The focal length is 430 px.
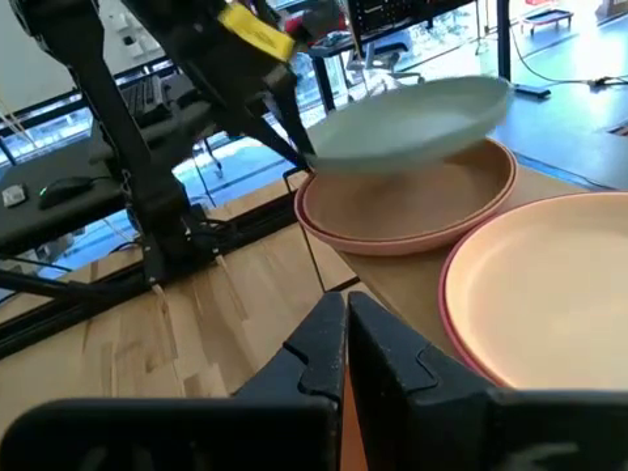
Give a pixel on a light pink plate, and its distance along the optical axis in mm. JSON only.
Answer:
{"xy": [403, 215], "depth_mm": 370}

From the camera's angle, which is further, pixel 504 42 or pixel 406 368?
pixel 504 42

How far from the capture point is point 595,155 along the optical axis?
6.938 feet

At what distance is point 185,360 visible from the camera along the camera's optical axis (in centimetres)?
52.3

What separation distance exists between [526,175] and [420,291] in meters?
0.183

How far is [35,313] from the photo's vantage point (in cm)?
66.2

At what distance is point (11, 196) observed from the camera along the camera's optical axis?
1.024m

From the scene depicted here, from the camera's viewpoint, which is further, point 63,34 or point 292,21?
point 63,34

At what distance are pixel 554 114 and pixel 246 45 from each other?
278.6 centimetres

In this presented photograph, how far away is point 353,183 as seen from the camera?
1.392ft

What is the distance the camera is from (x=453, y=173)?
0.405 meters

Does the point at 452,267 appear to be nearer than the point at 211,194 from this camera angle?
Yes

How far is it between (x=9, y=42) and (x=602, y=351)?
3222 millimetres

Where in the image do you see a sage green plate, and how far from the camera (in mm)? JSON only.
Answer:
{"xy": [408, 121], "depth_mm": 427}

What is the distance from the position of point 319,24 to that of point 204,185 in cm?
278.8

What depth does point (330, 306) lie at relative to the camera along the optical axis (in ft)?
0.306

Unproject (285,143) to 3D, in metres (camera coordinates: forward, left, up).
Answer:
(0.343, 0.023, 0.075)

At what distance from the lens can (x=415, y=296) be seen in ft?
0.993

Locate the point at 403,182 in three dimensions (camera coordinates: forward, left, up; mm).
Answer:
(414, -87, 51)
